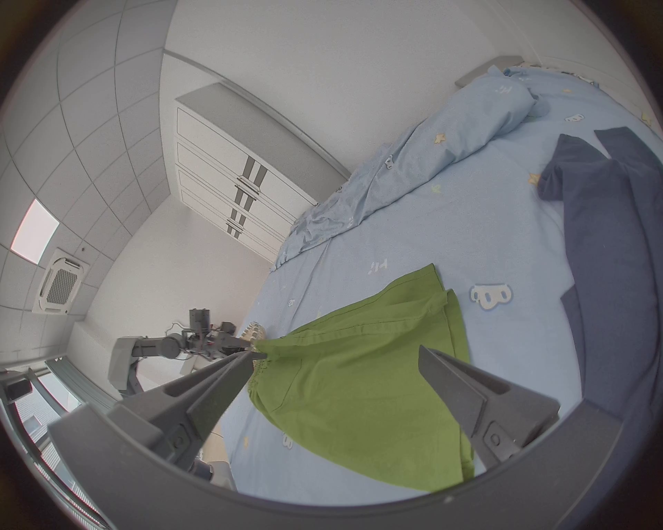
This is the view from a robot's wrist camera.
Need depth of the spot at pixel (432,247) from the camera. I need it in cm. 28 cm.
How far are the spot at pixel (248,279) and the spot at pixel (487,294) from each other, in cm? 346 cm.
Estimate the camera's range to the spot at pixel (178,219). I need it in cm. 278 cm.
